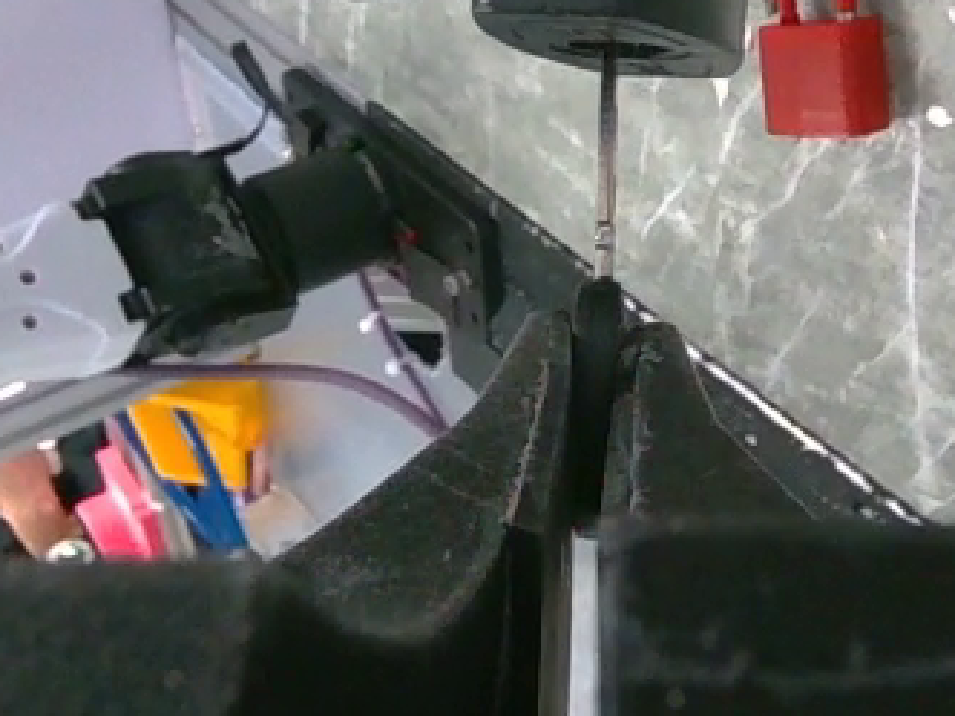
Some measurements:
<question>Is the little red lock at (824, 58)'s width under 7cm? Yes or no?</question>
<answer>Yes.</answer>
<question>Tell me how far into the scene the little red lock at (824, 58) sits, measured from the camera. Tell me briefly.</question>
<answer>It's roughly 32.8cm from the lens.</answer>
